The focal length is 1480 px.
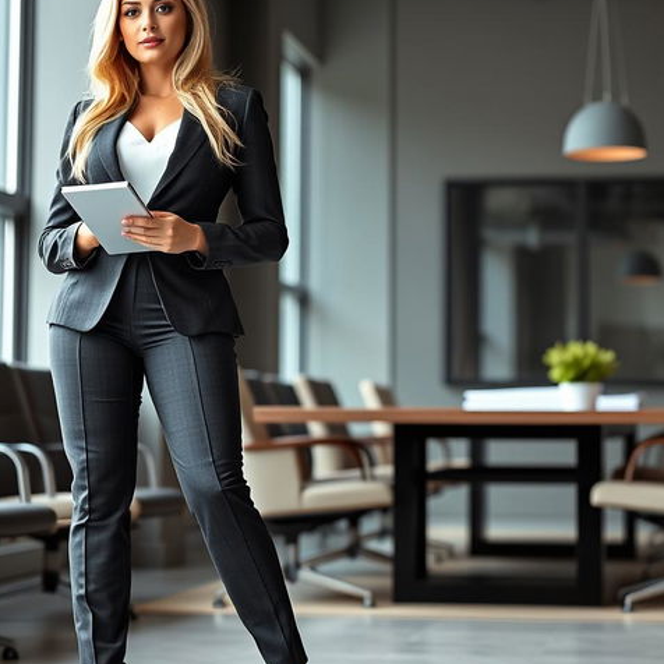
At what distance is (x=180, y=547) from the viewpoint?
7.00 meters

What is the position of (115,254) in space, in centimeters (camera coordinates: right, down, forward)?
(-38, -14, 260)

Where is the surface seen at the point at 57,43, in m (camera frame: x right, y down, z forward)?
(-1.29, -1.36, 6.96)

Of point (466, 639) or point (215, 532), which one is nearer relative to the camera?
point (215, 532)

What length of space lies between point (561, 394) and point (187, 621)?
1.78m

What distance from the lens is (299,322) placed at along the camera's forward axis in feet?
36.5

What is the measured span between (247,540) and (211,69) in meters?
0.88

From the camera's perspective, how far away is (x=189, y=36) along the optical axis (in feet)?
9.04

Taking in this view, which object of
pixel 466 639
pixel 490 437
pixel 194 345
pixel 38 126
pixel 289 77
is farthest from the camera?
pixel 289 77

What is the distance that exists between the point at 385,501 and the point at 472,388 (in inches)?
215

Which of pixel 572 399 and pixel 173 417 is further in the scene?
pixel 572 399

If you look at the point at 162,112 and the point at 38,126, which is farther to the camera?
the point at 38,126

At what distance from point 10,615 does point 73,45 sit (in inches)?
119

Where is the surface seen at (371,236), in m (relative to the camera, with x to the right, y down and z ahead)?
(0.30, -0.72, 11.17)

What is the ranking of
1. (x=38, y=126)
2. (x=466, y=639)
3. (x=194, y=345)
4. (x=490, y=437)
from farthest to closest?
(x=38, y=126)
(x=490, y=437)
(x=466, y=639)
(x=194, y=345)

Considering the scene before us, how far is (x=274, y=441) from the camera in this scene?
549 centimetres

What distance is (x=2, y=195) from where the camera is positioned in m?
6.61

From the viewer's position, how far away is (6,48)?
22.6ft

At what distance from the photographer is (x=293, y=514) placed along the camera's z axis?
5365 millimetres

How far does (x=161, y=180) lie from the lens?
2.66 meters

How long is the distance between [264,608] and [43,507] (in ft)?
6.11

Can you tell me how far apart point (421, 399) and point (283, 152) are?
207 centimetres

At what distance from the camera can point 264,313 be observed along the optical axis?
948 cm
